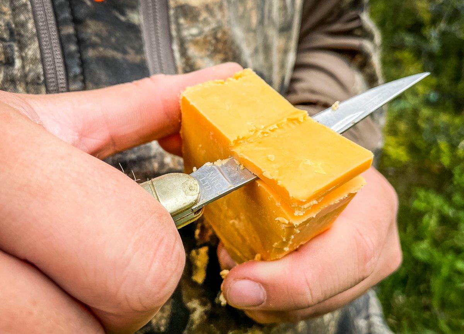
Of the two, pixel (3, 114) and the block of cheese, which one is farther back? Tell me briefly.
The block of cheese is further away.
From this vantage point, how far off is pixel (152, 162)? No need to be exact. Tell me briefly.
It's 179 mm away.
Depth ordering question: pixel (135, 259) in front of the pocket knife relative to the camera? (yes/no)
yes
